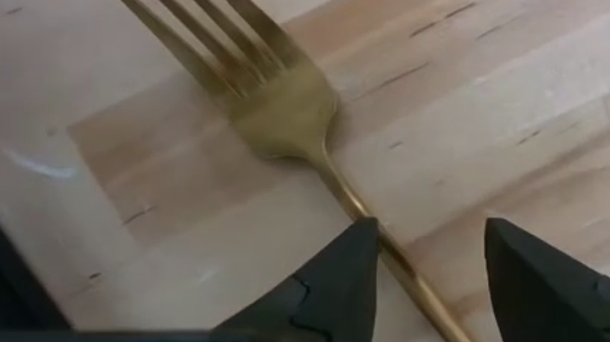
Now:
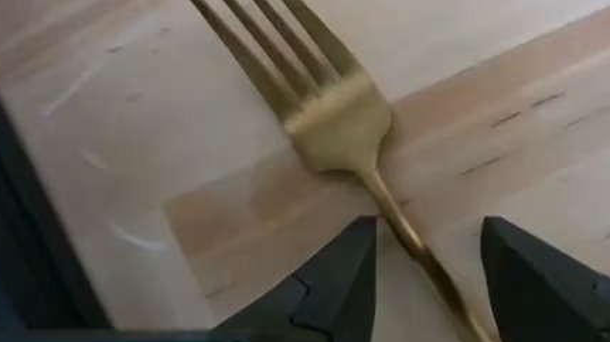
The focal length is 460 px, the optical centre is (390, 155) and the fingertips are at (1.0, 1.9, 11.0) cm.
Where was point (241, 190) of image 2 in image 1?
[152, 109]
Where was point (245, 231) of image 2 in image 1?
[162, 151]
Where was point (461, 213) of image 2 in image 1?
[379, 126]
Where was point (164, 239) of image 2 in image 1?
[73, 166]
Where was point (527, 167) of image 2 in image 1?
[446, 76]
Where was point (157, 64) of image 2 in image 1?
out of view
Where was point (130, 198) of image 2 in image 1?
[26, 122]
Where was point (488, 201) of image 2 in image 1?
[409, 111]
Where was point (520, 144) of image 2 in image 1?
[438, 54]
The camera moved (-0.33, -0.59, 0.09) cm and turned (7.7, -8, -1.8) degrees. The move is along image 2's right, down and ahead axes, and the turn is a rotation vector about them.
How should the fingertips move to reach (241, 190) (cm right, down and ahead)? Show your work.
Match in image 1: (152, 109)
Lens distortion: small
Corrected for the turn = (152, 109) rotated by (-7.7, 8, 1.8) degrees = (230, 166)
Parallax in y = 166 - 190 = -24 px
Pixels from centre = 166 - 155 = 11 px
Depth = (focal length * move down - pixels from centre * move ahead) / parallax = (460 * (-0.59) - 11 * 0.09) / (-24) = (-271.4 - 0.99) / (-24) = -272.39 / (-24) = 11.3 cm
Right of the camera = (x - centre x) * depth / focal length = (241 - 390) * 11.3 / 460 = -3.7 cm
Down from the camera = (y - centre y) * depth / focal length = (190 - 155) * 11.3 / 460 = 0.9 cm
From the fingertips = (right, down, depth) - fingertips = (-3.7, 0.9, 11.3) - (1.0, 1.9, 11.0) = (-4.7, -1.0, 0.3) cm
Between the fingers? maybe
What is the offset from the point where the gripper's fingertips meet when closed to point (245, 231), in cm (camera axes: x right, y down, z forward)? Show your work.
Match in image 1: (162, 151)
Lens distortion: small
Corrected for the turn = (162, 151) rotated by (-7.7, 8, 1.8) degrees = (235, 206)
Parallax in y = 206 - 231 = -25 px
Pixels from centre = 206 - 155 = 51 px
Depth = (focal length * move down - pixels from centre * move ahead) / parallax = (460 * (-0.59) - 51 * 0.09) / (-25) = (-271.4 - 4.59) / (-25) = -275.99 / (-25) = 11.0 cm
Right of the camera = (x - centre x) * depth / focal length = (245 - 390) * 11.0 / 460 = -3.5 cm
Down from the camera = (y - centre y) * depth / focal length = (231 - 155) * 11.0 / 460 = 1.8 cm
From the fingertips = (right, down, depth) - fingertips = (-3.5, 1.8, 11.0) - (1.0, 1.9, 11.0) = (-4.5, -0.1, 0.0) cm
Between the fingers? maybe
